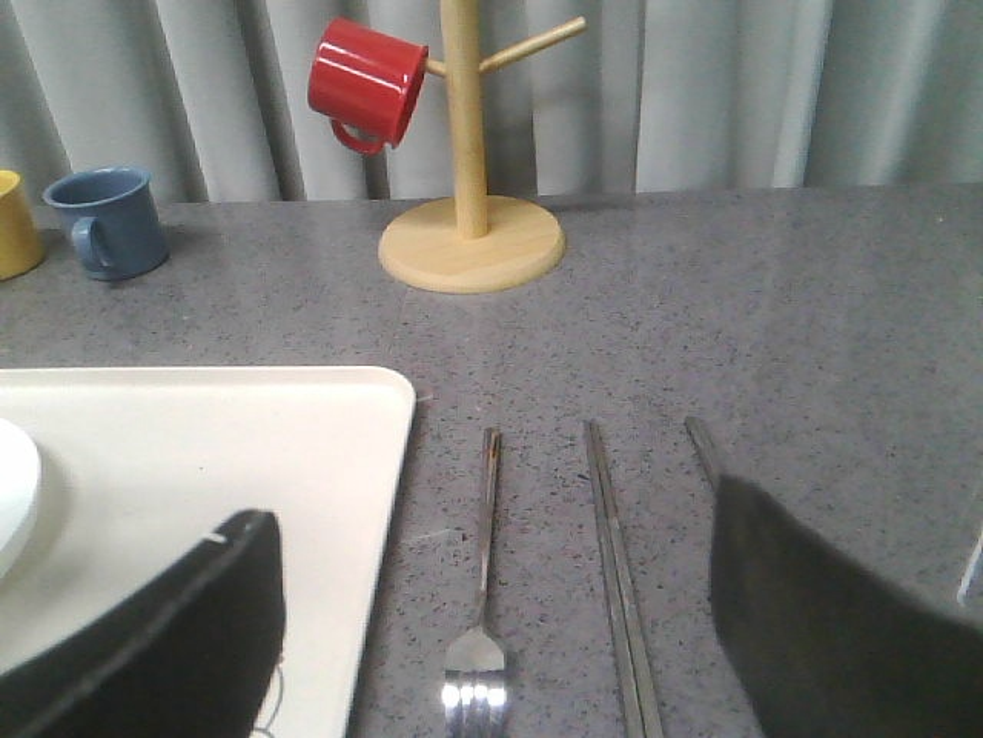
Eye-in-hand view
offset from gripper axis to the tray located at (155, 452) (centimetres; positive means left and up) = [+18.8, -13.0]
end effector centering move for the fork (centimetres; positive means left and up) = [+1.0, -16.0]
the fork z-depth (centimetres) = 29.8
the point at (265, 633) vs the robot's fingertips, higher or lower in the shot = lower
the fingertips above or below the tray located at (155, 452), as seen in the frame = below
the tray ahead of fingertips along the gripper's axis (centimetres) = 27.6
